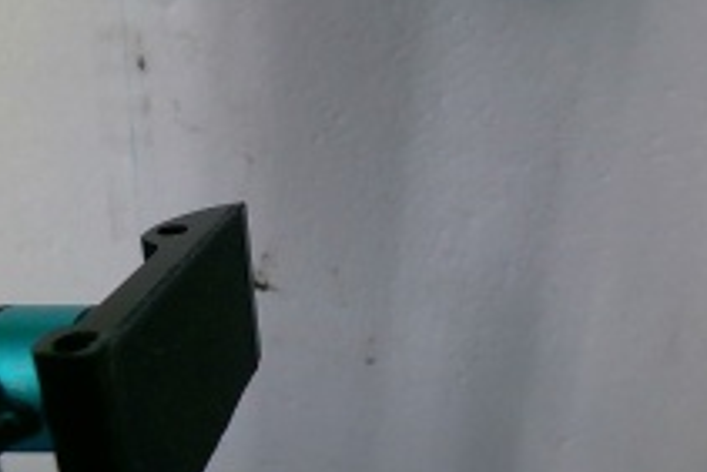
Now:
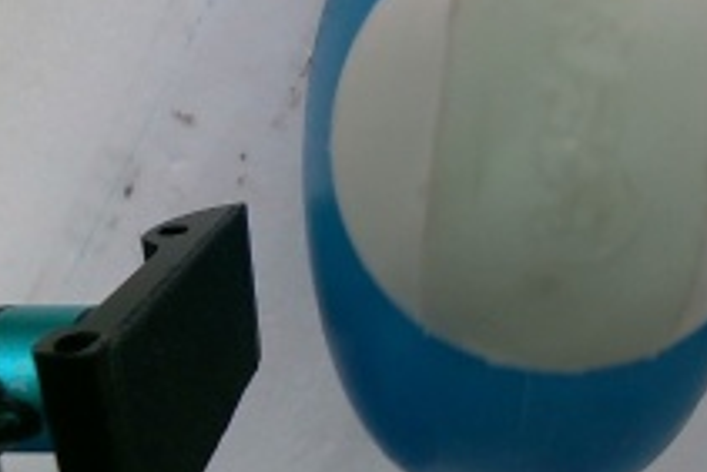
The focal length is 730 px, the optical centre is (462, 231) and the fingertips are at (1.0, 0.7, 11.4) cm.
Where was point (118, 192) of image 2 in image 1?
[134, 70]
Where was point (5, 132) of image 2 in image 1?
out of view
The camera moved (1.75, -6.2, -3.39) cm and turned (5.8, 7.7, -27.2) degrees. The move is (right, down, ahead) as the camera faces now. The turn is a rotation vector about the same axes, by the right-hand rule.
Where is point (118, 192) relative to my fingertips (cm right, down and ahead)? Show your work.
Same point in image 1: (134, 70)
Lens distortion: small
With the camera's turn undone = (134, 70) rotated by (-5.8, -7.7, 27.2) degrees = (123, -23)
Disparity in y = -23 − 192 = -215 px
Pixels from centre = -23 − 231 = -254 px
Depth = (focal length × move down − pixels from centre × move ahead) / disparity = (730 × (-6.2) − (-254) × (-3.39)) / (-215) = (-4526 − 861.06) / (-215) = -5387.06 / (-215) = 25.1 cm
Right of the camera = (x − centre x) × depth / focal length = (118 − 462) × 25.1 / 730 = -11.8 cm
Down from the camera = (y − centre y) × depth / focal length = (192 − 231) × 25.1 / 730 = -1.3 cm
From the fingertips = (right, down, depth) − fingertips = (-11.8, -1.3, 25.1) − (1.0, 0.7, 11.4) = (-12.8, -2.0, 13.7) cm
If I closed now, would that point be between the fingertips? no
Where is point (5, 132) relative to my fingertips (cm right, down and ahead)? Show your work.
Same point in image 1: out of view, so can't triangulate
Depth by eye ≈ 24.7 cm
Right of the camera ≈ -15.7 cm
Down from the camera ≈ -3.4 cm
From the fingertips = (right, down, depth) − fingertips = (-15.7, -3.4, 24.7) − (1.0, 0.7, 11.4) = (-16.7, -4.1, 13.3) cm
If I closed now, would that point be between the fingertips? no
